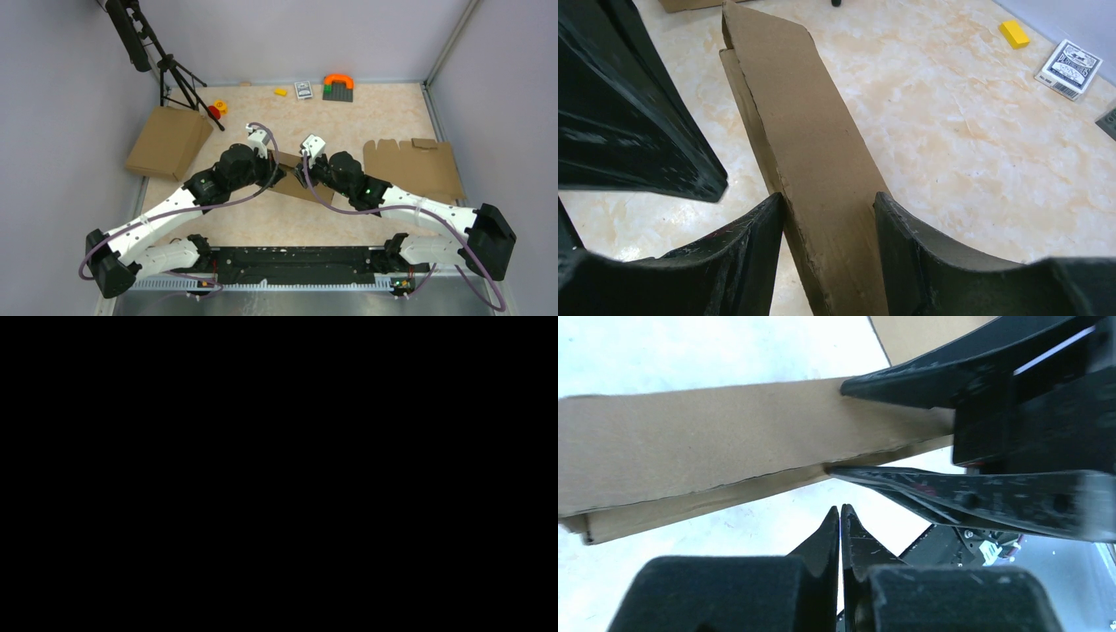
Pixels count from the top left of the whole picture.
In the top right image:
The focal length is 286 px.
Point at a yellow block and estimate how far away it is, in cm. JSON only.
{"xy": [1014, 33], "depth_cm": 46.0}
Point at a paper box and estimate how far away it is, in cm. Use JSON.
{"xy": [815, 164], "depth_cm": 14.8}
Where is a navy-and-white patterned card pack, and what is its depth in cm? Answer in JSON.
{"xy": [1069, 68], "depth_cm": 42.7}
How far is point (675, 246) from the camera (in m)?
0.310
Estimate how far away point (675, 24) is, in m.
0.439
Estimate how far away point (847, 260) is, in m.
0.129
